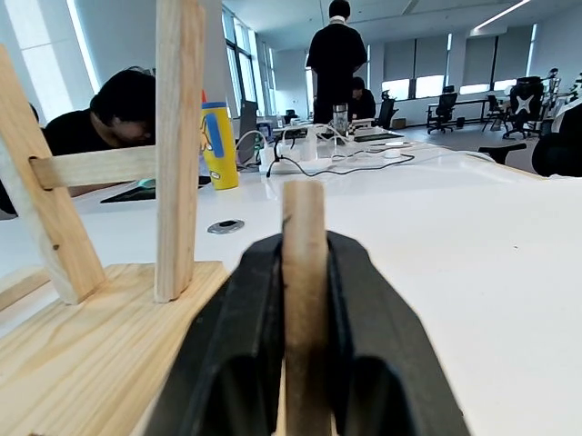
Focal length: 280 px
Input: Please determine how far apart the spot at (165,242) and the bar seen at (305,255) are. I need it in cm. Format: JSON
Output: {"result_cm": 17.2}
Input: So which is further, the bar seen at (305,255) or the spot at (175,248)? Format: JSON
Output: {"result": "spot at (175,248)"}
Input: Compute the norm of the vector from the spot at (534,334) to the spot at (175,248). I need it in cm. Format: JSON
Output: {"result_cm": 25.2}
Input: How far back from the lens is the spot at (165,242) in cm? Format: JSON
Output: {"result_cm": 21.3}
Input: Distance from camera: which is greater, the spot at (534,334) or the spot at (317,260)? Format: JSON
Output: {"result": "spot at (534,334)"}
Input: Depth reading at the spot at (473,273) in cm? Format: JSON
Output: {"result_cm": 23.5}
